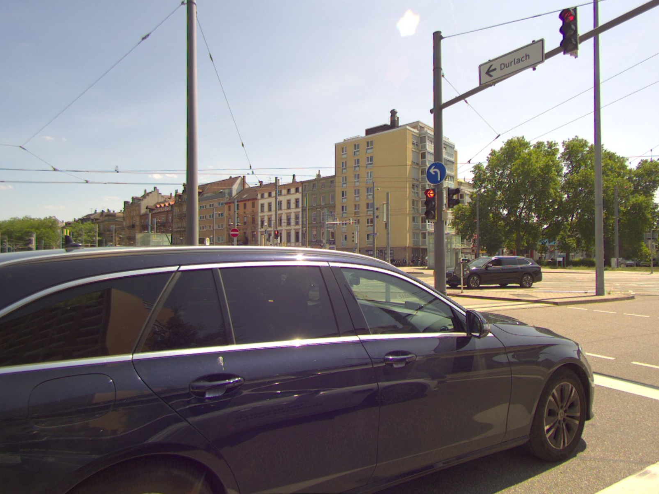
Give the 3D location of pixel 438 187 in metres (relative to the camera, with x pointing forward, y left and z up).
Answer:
(75.56, -19.97, 10.45)

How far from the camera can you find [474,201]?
6339cm

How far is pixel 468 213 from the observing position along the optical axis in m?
69.6

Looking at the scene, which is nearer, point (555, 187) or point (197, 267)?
point (197, 267)

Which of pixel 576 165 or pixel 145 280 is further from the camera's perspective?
pixel 576 165

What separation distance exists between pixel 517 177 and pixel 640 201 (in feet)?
62.9

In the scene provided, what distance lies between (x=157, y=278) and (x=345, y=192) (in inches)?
2990

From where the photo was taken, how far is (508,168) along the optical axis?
6294 centimetres

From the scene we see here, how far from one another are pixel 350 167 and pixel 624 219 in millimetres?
44441

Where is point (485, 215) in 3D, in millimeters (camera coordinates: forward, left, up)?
(66039, -24824, 4738)

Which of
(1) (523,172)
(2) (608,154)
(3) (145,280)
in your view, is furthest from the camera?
(2) (608,154)

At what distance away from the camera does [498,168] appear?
72.5m

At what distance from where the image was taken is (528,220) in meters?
74.8

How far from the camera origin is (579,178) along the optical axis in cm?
6106

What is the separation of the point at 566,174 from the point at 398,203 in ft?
81.7

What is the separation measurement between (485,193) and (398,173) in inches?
568

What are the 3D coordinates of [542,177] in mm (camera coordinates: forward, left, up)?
(61566, -31469, 9870)

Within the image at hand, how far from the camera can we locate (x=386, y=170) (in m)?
71.2

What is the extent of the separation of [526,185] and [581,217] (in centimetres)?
1855

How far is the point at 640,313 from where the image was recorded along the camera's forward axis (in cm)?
1039

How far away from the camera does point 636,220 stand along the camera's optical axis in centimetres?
6340

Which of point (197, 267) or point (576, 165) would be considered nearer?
point (197, 267)

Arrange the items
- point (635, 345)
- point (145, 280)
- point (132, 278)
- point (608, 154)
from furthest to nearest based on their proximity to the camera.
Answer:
1. point (608, 154)
2. point (635, 345)
3. point (145, 280)
4. point (132, 278)
